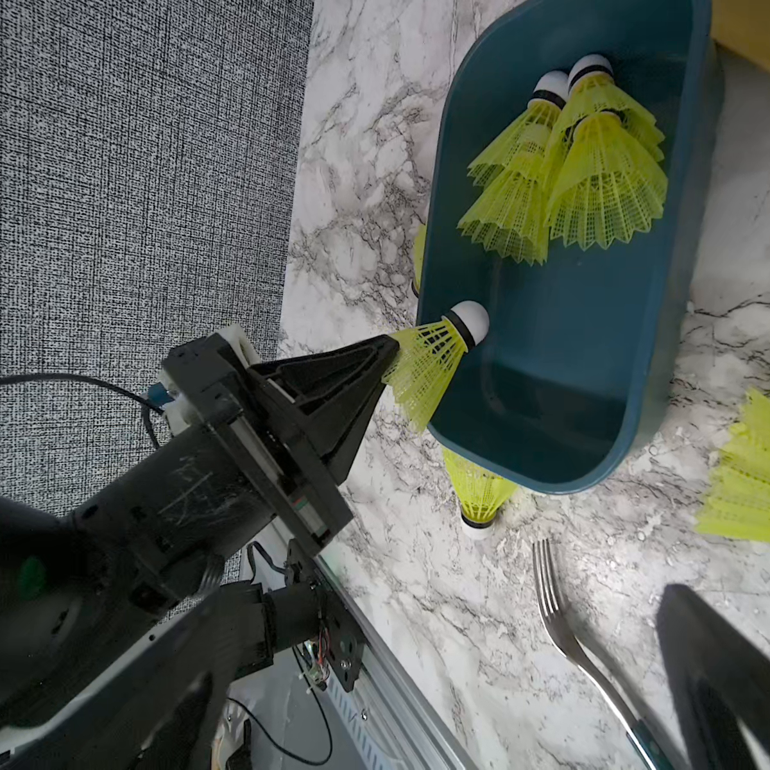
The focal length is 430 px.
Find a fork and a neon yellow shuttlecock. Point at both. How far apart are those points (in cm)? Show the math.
Fork: pixel (561, 634), depth ≈ 27.5 cm
Neon yellow shuttlecock: pixel (433, 346), depth ≈ 25.3 cm
Gap in the image plane ≈ 18.9 cm
Depth gap = 27.5 - 25.3 = 2.2 cm
Total distance = √(gap in the image plane² + depth gap²) = √(18.9² + 2.2²) = 19.0 cm
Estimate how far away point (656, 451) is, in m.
0.245
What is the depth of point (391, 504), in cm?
44.3
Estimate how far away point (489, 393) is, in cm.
33.1
